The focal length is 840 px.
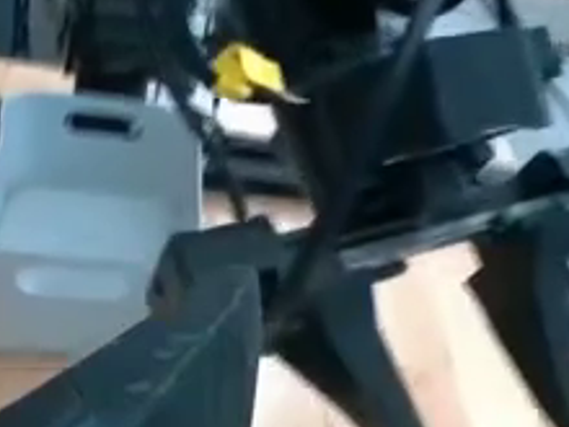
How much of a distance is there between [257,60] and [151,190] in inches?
15.41

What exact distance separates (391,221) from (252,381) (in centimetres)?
18.5

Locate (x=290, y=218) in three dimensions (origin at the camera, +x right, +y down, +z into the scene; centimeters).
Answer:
(0.8, 0.4, 69.6)

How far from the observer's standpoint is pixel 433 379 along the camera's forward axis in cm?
55.5

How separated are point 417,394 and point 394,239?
0.930 ft

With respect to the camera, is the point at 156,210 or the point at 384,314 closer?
the point at 384,314

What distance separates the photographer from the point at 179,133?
0.649 metres

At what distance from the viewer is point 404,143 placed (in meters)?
0.263

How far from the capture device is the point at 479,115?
0.824 ft

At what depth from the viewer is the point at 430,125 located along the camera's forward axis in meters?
0.253

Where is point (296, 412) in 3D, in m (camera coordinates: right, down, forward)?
(0.009, 0.118, 0.511)

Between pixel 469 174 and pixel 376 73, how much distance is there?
54 millimetres

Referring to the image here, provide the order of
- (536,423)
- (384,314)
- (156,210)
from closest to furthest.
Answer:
(536,423)
(384,314)
(156,210)

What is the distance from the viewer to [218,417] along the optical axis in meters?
0.090

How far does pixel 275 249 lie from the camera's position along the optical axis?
26.1 cm

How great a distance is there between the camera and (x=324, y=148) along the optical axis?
0.281m

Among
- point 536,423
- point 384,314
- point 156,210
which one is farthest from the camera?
point 156,210

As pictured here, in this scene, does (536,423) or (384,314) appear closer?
(536,423)

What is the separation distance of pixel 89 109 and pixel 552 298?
437 millimetres

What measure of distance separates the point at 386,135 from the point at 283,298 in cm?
6.0

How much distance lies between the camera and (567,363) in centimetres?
29.8

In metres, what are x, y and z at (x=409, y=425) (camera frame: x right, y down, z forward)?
(0.041, 0.068, 0.271)

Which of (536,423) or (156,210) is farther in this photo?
(156,210)
